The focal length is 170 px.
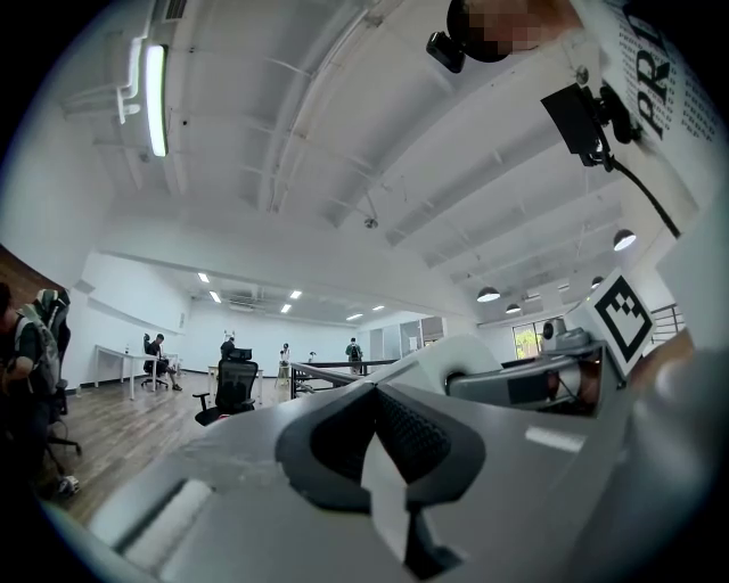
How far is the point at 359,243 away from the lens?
3399 millimetres

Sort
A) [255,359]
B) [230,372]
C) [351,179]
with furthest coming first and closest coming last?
[255,359] → [351,179] → [230,372]

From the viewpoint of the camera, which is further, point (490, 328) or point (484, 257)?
point (490, 328)

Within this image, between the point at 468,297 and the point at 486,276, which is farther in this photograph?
the point at 468,297

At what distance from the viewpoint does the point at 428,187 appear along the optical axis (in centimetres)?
253.4

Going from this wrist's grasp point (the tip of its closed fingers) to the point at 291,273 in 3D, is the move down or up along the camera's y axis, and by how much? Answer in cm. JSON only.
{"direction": "up", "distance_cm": 38.6}

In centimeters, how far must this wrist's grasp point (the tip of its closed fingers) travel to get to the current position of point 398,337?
525.5

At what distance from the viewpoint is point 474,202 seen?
8.848ft

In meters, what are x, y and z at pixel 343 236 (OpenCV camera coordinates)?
(-0.478, -1.158, 3.212)

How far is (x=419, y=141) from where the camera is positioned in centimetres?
163.4

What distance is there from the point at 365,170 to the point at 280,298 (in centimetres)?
470.7

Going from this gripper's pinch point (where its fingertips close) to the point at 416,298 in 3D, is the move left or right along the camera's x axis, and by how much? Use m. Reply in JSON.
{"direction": "right", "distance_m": 1.128}

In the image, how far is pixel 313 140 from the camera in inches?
65.29

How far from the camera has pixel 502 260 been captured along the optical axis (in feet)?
13.25

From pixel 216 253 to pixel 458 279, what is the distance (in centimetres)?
588.3

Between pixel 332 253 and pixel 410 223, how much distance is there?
5.658ft

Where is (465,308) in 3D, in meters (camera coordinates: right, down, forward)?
(3.232, 0.407, 5.269)

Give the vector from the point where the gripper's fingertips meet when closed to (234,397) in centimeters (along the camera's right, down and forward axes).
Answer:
(-144.4, 104.5, 129.3)

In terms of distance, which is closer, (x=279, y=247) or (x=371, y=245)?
(x=279, y=247)

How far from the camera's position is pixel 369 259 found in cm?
345.9

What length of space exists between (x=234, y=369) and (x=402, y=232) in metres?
3.55

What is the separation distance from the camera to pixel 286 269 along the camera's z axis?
2.43 m

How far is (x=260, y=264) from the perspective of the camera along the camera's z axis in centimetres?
221.3

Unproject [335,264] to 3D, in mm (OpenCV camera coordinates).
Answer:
(-572, -547, 2957)

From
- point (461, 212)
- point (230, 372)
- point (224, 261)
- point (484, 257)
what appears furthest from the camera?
point (484, 257)

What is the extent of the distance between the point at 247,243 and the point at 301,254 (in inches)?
32.89

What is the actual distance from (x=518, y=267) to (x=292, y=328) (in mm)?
7635
